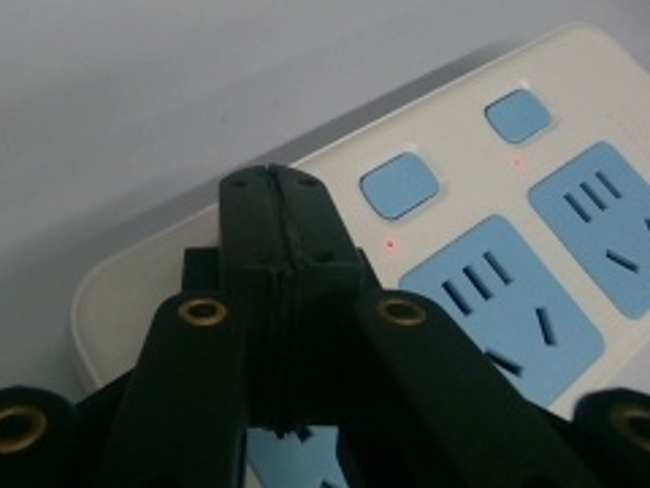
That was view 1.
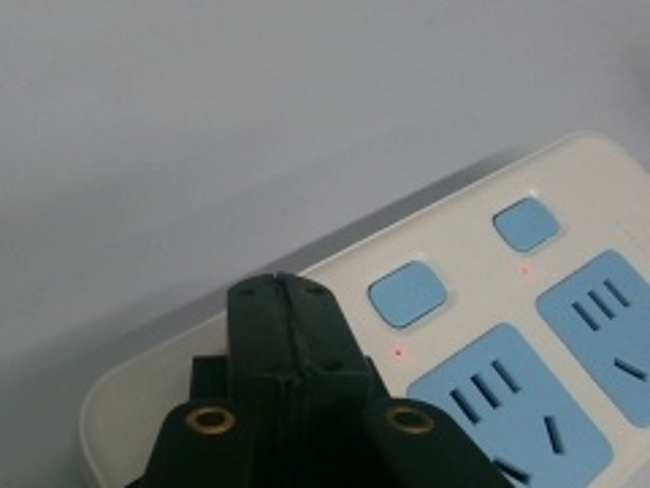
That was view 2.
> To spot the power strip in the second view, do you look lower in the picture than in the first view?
yes
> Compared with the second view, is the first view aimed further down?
yes
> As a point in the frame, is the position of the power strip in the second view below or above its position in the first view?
below
